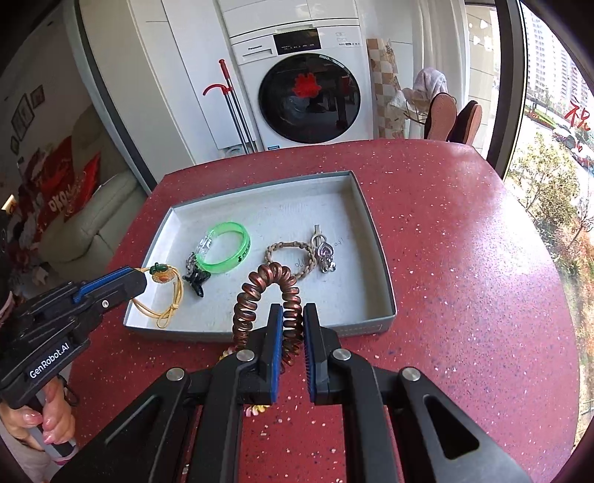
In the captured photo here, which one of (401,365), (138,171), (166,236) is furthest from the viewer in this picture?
(138,171)

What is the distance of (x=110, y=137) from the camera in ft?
2.627

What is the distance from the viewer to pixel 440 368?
15.4 centimetres

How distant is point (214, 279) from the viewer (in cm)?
26.2

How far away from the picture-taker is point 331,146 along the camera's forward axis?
0.412 m

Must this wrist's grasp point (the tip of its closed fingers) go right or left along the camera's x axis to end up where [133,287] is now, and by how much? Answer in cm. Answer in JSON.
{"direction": "left", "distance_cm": 11.6}

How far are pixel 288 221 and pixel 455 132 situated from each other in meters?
0.749

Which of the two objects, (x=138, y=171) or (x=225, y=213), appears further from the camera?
(x=138, y=171)

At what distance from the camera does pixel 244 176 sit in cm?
40.2

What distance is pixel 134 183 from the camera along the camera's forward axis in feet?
3.151

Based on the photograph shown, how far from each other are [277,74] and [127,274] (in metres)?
1.075

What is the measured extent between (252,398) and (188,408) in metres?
0.023

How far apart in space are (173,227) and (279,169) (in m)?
0.210

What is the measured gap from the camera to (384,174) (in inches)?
12.89

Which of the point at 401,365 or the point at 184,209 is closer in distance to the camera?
the point at 401,365

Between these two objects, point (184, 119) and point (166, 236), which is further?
point (184, 119)

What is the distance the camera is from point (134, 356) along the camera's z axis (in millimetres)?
219

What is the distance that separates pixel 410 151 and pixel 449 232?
0.690 feet

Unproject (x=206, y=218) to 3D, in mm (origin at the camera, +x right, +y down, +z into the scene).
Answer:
(-131, -55, 339)

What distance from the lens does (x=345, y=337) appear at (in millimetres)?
196

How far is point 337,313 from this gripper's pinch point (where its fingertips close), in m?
0.092

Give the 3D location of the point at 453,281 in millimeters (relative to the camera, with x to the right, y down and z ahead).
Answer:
(175, 30, 200)

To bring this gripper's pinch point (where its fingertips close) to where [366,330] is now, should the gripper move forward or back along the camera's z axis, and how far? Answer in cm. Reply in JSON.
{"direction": "forward", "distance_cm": 5.2}

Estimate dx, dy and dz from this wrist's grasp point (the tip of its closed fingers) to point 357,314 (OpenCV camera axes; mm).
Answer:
(61, 20, 74)

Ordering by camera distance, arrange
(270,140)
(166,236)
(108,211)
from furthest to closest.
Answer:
(270,140) > (108,211) > (166,236)

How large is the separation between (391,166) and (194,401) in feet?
1.302

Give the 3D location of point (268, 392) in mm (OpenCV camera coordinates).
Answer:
(-7, 45, 64)
